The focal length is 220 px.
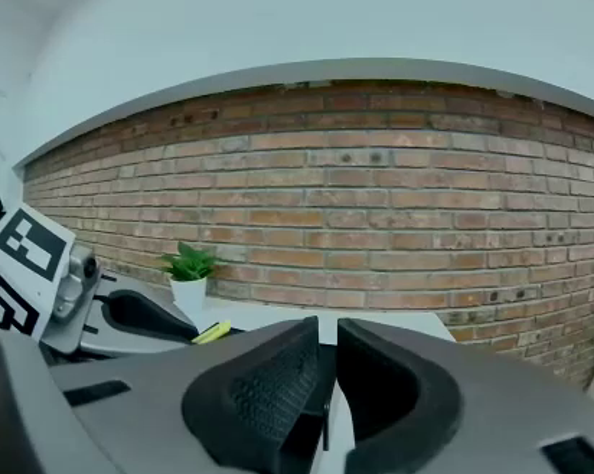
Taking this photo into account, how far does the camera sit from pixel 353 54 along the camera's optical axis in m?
0.420

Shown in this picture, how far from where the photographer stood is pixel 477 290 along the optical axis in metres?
0.527

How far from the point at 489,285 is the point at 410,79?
2.223 ft

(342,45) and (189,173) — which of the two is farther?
(189,173)

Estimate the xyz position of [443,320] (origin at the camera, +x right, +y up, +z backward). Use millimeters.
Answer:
(432, -268, -563)

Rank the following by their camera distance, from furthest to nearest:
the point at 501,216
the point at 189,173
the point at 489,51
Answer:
the point at 189,173
the point at 501,216
the point at 489,51

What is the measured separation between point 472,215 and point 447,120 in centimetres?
29.9

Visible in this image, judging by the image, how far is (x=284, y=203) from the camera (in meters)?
0.652

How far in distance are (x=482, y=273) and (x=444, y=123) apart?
47.2cm

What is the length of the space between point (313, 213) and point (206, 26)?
72.5cm

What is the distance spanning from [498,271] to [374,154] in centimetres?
53.1

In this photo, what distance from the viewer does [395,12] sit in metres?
0.366

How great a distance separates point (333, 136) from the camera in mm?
594

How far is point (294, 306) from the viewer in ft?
2.230

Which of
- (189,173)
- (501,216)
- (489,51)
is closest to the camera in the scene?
(489,51)

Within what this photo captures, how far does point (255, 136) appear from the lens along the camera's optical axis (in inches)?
25.92

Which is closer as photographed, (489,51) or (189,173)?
(489,51)

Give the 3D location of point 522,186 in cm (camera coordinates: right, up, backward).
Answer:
(69.8, 13.4, -45.6)

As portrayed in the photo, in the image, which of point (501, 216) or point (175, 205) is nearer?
point (501, 216)

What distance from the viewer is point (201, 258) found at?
0.648 metres

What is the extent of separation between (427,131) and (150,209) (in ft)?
3.428

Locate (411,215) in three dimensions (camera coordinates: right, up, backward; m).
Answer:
(0.323, 0.056, -0.560)

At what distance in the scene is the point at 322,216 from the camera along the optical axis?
626 mm
